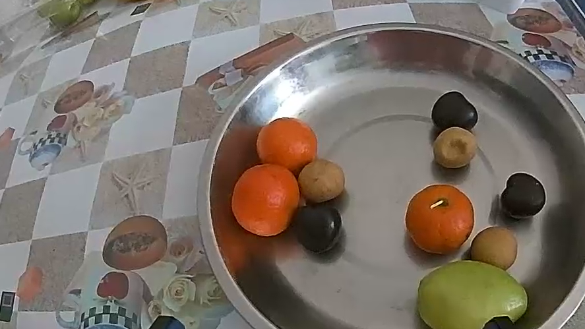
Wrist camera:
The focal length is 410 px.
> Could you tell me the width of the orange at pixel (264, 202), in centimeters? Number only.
3.6
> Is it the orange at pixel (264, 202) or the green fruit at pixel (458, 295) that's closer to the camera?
green fruit
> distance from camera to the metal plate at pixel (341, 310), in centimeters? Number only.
21.5
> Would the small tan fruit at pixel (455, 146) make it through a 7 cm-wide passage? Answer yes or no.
yes
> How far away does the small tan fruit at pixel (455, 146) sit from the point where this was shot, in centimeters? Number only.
23.0
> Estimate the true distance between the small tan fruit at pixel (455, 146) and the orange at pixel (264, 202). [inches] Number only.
4.5
